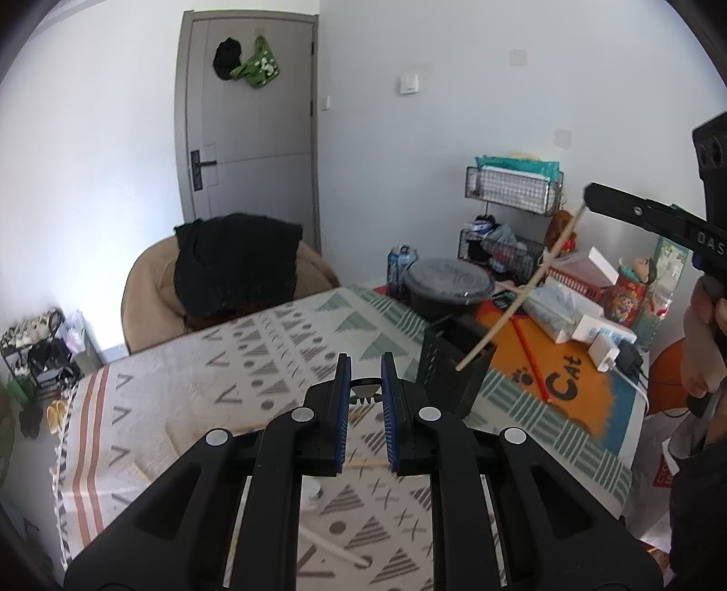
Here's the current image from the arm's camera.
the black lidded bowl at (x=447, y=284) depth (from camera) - 45 centimeters
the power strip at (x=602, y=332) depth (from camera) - 39 centimeters
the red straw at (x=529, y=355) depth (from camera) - 44 centimeters
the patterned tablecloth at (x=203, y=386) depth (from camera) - 35 centimeters
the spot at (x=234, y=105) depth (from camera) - 121 centimeters
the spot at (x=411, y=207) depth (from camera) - 116 centimeters
